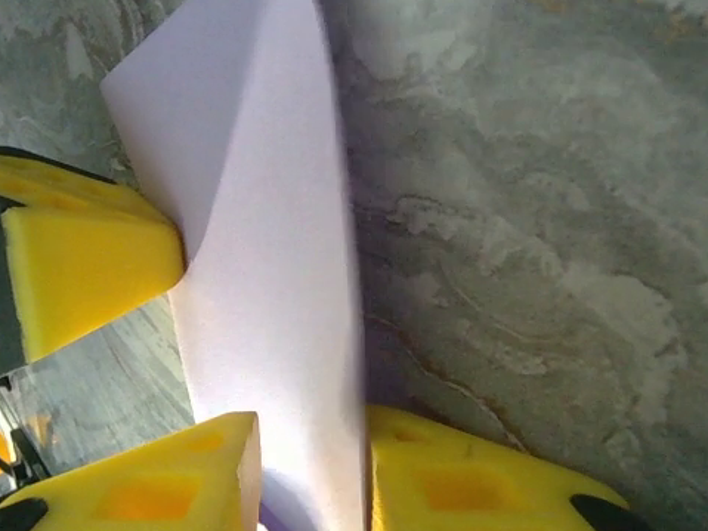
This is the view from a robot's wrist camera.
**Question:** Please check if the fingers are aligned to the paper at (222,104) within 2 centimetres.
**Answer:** No

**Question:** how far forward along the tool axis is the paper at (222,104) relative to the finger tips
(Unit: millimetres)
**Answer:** 35 millimetres or so.

